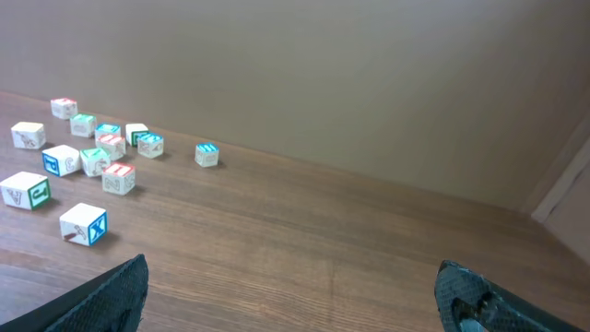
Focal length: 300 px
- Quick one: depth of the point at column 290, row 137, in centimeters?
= 63.0
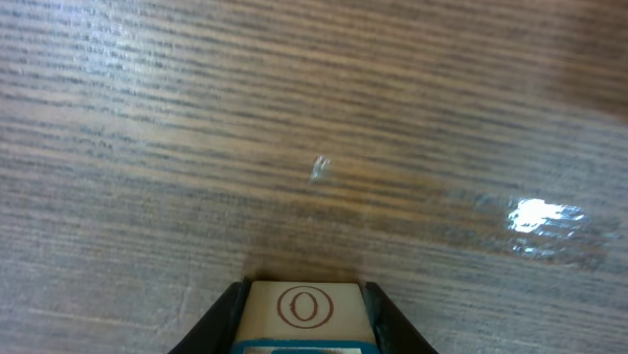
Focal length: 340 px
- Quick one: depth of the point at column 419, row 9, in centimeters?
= 8.5
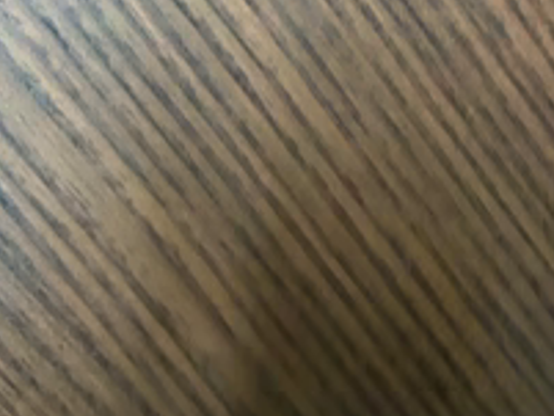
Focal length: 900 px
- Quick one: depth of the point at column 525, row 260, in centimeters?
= 11.6
